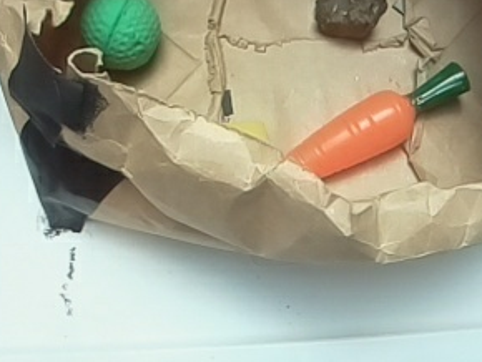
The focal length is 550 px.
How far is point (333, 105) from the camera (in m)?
0.299
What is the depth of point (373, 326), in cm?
29.4
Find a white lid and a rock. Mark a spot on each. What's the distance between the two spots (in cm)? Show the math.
White lid: at (286, 309), depth ≈ 29.6 cm
Rock: at (353, 5), depth ≈ 28.7 cm
Gap across the image ≈ 16.5 cm
Depth gap = 29.6 - 28.7 = 0.9 cm
Straight-line distance = √(gap across the image² + depth gap²) = √(16.5² + 0.9²) = 16.5 cm
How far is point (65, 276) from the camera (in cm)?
30.0
